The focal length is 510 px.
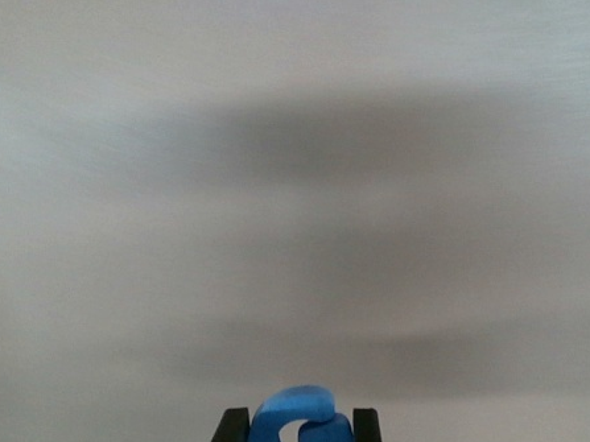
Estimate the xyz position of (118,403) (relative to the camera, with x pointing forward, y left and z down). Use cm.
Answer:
(24.9, 8.5, 8.8)

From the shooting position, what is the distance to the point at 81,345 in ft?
0.81

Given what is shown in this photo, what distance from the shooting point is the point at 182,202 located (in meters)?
0.21

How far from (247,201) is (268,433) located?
0.09 metres

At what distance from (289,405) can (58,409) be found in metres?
0.17

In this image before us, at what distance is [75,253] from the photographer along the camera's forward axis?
237 millimetres

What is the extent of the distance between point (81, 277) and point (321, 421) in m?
0.15

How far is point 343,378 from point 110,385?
116 mm

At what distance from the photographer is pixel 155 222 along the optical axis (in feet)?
0.73

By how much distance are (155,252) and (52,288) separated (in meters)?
0.06

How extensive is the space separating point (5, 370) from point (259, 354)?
13.7 centimetres

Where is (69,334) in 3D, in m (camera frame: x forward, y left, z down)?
(0.249, 0.107, 0.054)

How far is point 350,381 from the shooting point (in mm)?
210

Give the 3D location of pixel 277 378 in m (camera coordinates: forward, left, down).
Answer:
(0.220, 0.007, 0.068)

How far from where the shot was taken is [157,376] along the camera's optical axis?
238 millimetres

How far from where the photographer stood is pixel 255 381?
0.732 feet

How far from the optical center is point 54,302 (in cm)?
24.7

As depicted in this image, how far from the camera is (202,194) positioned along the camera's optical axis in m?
0.21
